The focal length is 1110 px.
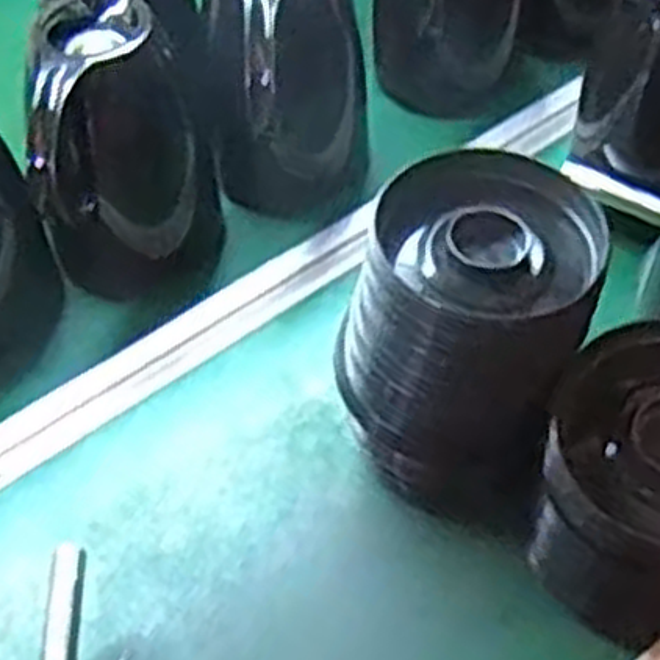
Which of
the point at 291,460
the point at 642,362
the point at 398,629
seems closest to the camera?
the point at 642,362

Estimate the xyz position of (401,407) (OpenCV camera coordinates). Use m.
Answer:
(0.041, 0.043, 0.637)

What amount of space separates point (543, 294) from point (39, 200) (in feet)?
1.107

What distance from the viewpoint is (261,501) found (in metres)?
0.701

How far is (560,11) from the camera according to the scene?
918mm

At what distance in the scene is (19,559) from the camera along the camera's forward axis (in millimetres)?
680

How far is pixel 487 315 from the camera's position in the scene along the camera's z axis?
578 millimetres

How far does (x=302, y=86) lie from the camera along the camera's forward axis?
0.788 m

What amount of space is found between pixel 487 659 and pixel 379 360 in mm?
174

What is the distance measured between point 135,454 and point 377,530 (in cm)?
16.7

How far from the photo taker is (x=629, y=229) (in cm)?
77.0

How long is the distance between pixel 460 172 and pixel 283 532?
9.72 inches

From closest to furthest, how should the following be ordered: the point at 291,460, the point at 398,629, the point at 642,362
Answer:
the point at 642,362 → the point at 398,629 → the point at 291,460

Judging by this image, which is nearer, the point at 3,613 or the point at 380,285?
the point at 380,285

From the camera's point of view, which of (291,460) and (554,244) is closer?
(554,244)

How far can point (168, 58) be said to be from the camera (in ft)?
2.520

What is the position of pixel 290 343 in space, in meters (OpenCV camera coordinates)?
(-0.028, 0.009, 0.775)

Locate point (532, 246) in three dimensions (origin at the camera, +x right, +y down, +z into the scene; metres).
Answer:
(0.107, -0.044, 0.584)

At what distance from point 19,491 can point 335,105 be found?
1.175 ft

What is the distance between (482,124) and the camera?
0.934 meters

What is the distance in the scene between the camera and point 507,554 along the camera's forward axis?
68.1 cm

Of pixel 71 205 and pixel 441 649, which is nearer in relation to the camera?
pixel 441 649

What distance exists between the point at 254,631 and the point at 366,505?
101 millimetres
